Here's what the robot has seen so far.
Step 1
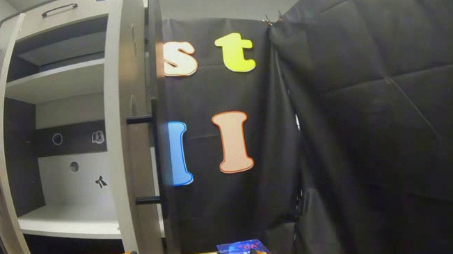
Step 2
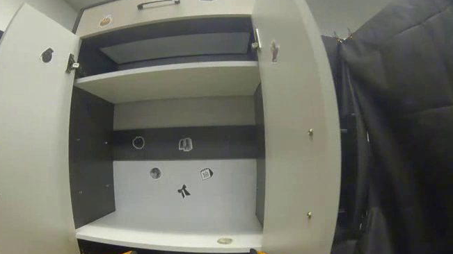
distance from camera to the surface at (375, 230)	31.0 inches
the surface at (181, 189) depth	29.4 inches
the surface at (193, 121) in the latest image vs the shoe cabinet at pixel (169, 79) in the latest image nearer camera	the shoe cabinet at pixel (169, 79) in the latest image
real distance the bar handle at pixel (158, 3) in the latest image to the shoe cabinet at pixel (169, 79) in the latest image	10.9 inches
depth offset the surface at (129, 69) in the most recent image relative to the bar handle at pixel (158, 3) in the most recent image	10.2 inches
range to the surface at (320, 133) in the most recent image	8.4 inches
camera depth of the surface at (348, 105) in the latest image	42.6 inches
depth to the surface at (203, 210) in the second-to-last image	39.2 inches
